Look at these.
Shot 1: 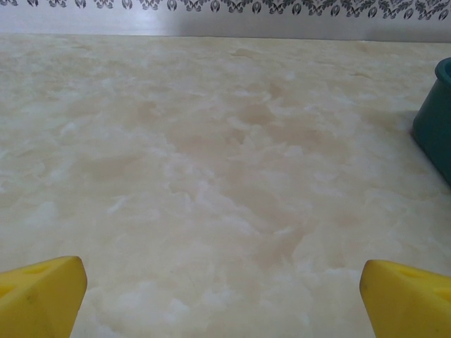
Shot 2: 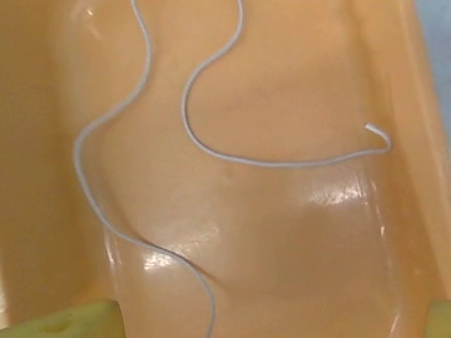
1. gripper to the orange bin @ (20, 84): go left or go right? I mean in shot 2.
left
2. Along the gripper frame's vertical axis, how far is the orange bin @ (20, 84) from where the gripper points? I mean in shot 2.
4 mm up
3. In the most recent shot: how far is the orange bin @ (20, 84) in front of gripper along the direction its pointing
~126 mm
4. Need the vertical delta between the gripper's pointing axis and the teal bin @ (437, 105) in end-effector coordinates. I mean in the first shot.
20 mm up
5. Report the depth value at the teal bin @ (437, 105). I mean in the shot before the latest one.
~230 mm
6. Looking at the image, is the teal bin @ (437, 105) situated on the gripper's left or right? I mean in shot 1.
right
